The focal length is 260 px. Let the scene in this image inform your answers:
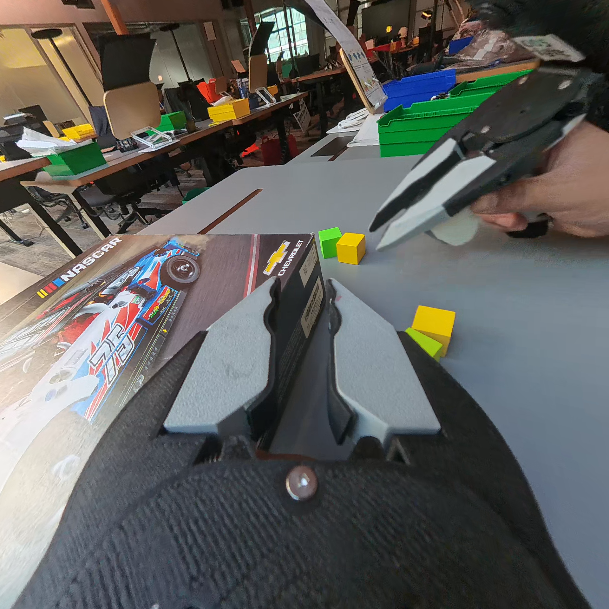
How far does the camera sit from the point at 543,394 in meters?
0.16

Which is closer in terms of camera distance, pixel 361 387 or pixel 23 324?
pixel 361 387

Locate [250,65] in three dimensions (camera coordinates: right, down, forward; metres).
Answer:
(-0.435, -1.934, 2.068)

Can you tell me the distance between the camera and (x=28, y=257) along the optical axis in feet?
8.61

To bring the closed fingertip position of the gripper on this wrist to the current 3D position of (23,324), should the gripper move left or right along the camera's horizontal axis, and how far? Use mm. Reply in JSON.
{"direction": "left", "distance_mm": 226}

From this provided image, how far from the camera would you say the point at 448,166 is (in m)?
0.22

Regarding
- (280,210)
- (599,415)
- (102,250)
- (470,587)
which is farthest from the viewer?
(280,210)

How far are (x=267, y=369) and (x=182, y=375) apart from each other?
25mm

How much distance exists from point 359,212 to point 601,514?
36.3 cm

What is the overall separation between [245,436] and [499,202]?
0.24 metres

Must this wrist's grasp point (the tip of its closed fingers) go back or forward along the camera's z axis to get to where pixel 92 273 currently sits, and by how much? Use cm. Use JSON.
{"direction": "forward", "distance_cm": 9.3}

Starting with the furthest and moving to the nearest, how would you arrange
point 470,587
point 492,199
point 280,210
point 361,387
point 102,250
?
point 280,210 → point 102,250 → point 492,199 → point 361,387 → point 470,587

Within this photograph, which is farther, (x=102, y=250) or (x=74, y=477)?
(x=102, y=250)

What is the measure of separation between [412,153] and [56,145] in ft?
5.33

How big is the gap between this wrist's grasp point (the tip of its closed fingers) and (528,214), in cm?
21.4

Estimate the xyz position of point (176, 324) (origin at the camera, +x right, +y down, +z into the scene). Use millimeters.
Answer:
(-85, 13, 170)

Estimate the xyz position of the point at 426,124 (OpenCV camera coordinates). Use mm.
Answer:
(282, -416, 590)

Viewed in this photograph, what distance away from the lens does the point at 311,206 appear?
0.44 m

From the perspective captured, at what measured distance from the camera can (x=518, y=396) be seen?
16.2cm

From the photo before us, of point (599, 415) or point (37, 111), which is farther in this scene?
point (37, 111)

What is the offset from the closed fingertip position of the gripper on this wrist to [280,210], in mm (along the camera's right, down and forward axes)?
(-42, -151, 300)

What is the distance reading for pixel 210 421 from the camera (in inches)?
2.54

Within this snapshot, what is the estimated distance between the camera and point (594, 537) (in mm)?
114

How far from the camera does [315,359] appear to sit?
8.34 inches

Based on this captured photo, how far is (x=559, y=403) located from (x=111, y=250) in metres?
0.40

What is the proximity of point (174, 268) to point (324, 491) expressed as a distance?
0.725 ft

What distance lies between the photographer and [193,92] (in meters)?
2.61
